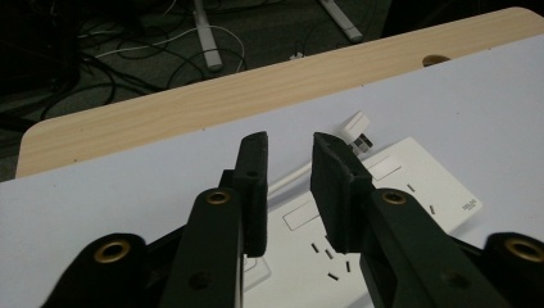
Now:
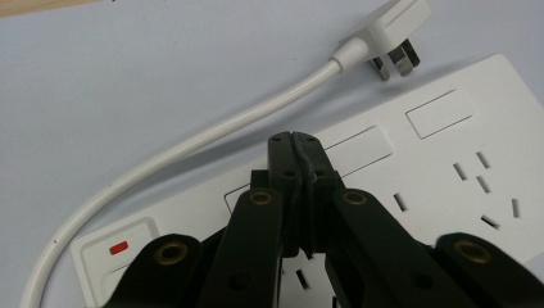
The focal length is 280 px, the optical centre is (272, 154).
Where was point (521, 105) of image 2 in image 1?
[424, 160]
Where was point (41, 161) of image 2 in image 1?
[175, 216]
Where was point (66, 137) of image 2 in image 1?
[186, 202]
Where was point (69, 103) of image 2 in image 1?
[186, 184]
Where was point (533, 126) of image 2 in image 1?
[432, 169]
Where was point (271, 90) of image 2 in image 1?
[295, 167]
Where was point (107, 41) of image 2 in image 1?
[202, 151]
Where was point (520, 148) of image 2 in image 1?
[428, 180]
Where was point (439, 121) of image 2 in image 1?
[384, 171]
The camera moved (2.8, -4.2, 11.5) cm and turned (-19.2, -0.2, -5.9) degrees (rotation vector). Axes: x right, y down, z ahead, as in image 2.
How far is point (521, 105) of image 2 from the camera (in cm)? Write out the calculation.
Match in image 1: (424, 160)
Lens distortion: small
Corrected for the turn = (424, 160) rotated by (19.2, 0.2, 5.9) degrees = (435, 80)
Parallax in x = 435 − 521 = -86 px
Pixels from centre = 435 − 272 = 163 px
Depth = (focal length × move right − pixels from centre × move ahead) / parallax = (280 × 2.8 − 163 × 11.5) / (-86) = (784 − 1874.5) / (-86) = -1090.5 / (-86) = 12.7 cm
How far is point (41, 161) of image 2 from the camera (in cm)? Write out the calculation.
Match in image 1: (175, 216)
Lens distortion: small
Corrected for the turn = (175, 216) rotated by (19.2, 0.2, 5.9) degrees = (176, 111)
Parallax in x = 176 − 41 = 135 px
Pixels from centre = 176 − 272 = -96 px
Depth = (focal length × move right − pixels from centre × move ahead) / parallax = (280 × 2.8 − (-96) × 11.5) / 135 = (784 − (-1104)) / 135 = 1888 / 135 = 14.0 cm
